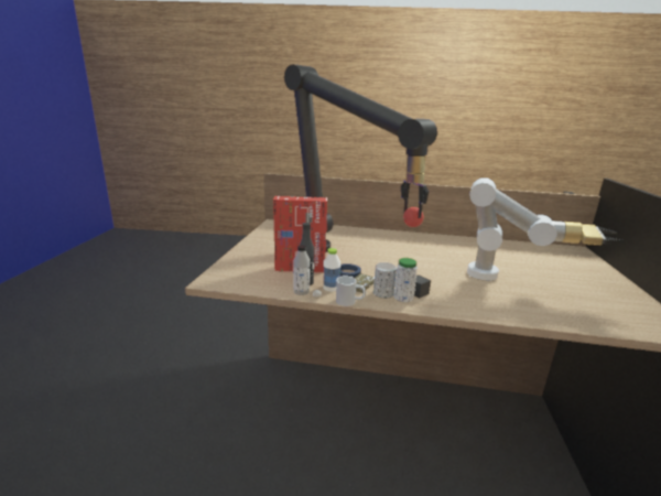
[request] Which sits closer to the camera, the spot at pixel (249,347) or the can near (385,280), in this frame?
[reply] the can near (385,280)
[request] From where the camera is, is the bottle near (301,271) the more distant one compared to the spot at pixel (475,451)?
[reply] nope
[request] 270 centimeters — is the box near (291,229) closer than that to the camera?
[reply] yep
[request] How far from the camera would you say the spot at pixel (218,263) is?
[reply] roughly 154 centimeters
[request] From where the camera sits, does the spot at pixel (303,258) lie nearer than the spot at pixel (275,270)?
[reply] yep
